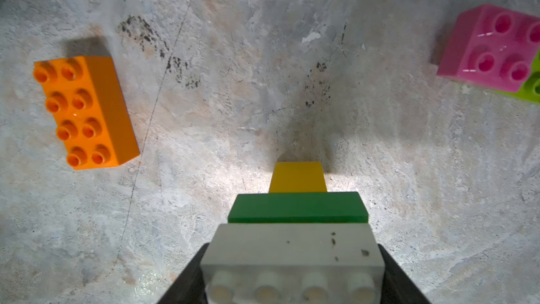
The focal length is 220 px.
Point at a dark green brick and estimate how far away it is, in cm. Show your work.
Position in the image: (323, 208)
Edges: (232, 207), (365, 207)
Size in the image = 365 - 232 = 133 px
Physical size ≈ 6.1 cm
Depth = focal length × physical size / size in the image = 220 × 6.1 / 133 = 10.1 cm
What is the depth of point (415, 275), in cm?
17.3
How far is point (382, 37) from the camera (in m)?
0.130
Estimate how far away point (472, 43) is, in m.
0.104
